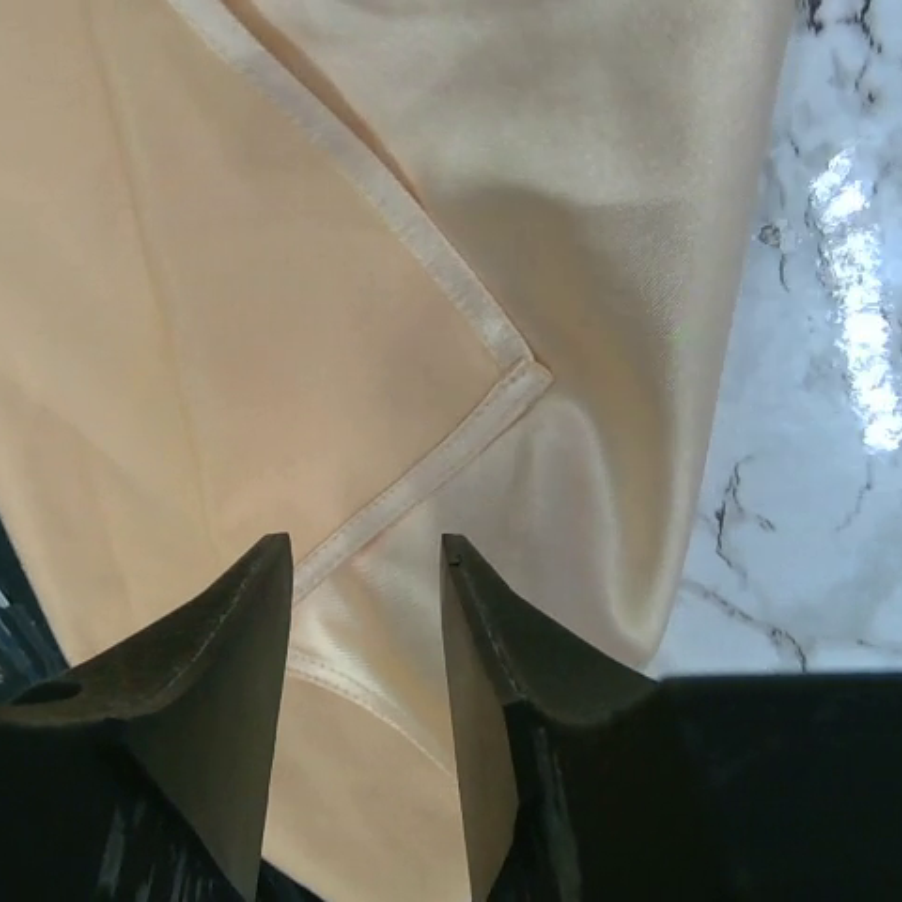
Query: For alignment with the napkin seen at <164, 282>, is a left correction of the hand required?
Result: Yep
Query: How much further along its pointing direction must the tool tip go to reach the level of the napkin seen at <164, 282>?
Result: 75 millimeters
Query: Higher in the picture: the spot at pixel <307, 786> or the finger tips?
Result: The finger tips
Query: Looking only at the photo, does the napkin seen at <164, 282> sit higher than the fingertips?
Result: Yep
